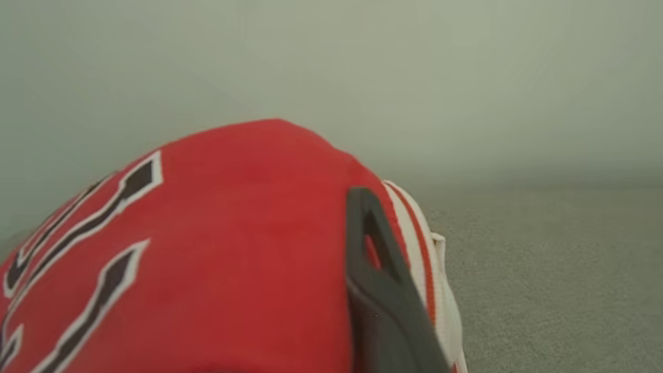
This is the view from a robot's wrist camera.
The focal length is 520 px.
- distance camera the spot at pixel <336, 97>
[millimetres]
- 422 mm
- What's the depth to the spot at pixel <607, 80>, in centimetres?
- 48 cm
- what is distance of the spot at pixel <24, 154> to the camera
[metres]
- 0.39 m
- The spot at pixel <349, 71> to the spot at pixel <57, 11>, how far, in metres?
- 0.20 m
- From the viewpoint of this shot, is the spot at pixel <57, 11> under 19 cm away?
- nope
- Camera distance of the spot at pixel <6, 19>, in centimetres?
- 33 cm
